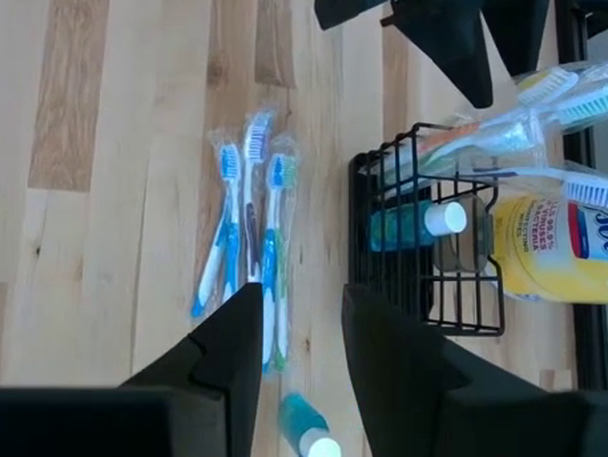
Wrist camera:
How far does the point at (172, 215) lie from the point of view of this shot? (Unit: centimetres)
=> roughly 35.1 centimeters
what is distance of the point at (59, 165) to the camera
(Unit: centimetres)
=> roughly 32.4 centimeters
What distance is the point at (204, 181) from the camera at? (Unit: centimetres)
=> roughly 36.4 centimeters
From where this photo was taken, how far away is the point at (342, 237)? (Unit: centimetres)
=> roughly 40.3 centimeters
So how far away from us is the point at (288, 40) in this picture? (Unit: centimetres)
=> roughly 40.8 centimeters
